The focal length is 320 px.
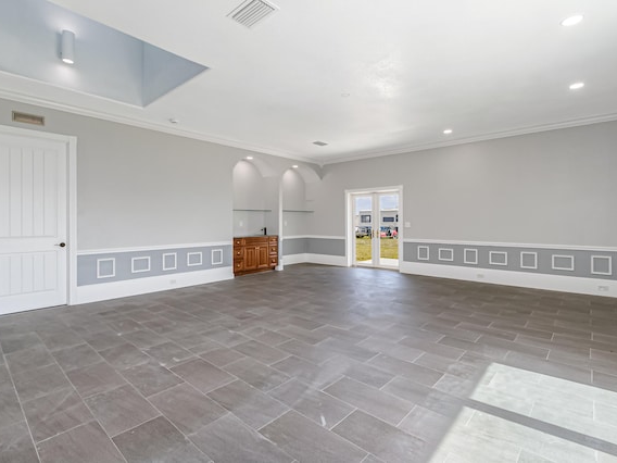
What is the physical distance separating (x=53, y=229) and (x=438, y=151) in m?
7.28

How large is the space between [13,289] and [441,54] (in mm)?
6246

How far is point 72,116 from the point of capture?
4960mm

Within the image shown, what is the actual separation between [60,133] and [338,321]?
4.89 metres

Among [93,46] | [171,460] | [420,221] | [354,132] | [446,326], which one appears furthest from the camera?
[420,221]

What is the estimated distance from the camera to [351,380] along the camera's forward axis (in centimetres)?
262

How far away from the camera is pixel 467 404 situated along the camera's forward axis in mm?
2263

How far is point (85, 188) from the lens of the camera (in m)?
5.09

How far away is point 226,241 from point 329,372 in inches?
189

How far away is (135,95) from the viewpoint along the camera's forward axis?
197 inches

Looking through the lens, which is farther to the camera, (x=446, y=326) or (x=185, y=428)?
(x=446, y=326)

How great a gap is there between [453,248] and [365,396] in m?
5.41

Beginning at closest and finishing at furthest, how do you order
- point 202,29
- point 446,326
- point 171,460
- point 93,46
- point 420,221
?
point 171,460 → point 202,29 → point 446,326 → point 93,46 → point 420,221

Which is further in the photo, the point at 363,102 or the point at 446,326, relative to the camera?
the point at 363,102

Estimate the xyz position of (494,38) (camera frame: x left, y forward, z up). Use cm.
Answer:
(-180, 306, 186)

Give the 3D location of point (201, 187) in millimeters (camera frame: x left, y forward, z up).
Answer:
(2156, 6559, 889)

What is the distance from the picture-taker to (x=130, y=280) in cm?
561

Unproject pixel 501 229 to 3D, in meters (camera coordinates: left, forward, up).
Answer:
(-3.83, 6.31, 0.03)

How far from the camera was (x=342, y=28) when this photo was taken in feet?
9.64

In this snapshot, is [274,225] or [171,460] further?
[274,225]

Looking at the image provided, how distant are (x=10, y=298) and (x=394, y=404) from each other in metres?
5.26

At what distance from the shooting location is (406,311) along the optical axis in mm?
4545

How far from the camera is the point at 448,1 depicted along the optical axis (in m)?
2.57
